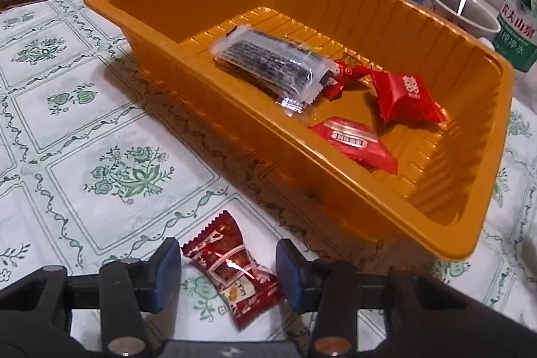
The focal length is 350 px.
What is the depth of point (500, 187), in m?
0.215
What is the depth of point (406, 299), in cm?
7.1
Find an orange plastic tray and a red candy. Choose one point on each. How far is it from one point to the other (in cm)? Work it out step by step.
Orange plastic tray: pixel (169, 11), depth ≈ 26.1 cm
Red candy: pixel (251, 290), depth ≈ 15.3 cm
Difference across the image ≈ 18.7 cm
Depth difference = 26.1 − 15.3 = 10.8 cm
Distance = √(difference across the image² + depth difference²) = √(18.7² + 10.8²) = 21.6 cm
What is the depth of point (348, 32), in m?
0.294
